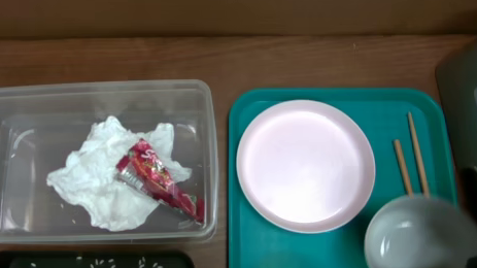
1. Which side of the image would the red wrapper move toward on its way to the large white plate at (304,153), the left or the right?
right
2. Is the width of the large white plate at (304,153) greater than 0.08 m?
yep
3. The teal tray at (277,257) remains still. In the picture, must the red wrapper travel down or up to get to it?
down
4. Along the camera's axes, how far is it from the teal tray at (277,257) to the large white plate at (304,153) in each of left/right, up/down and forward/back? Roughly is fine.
right: 0.05 m / up: 0.14 m / forward: 0.03 m
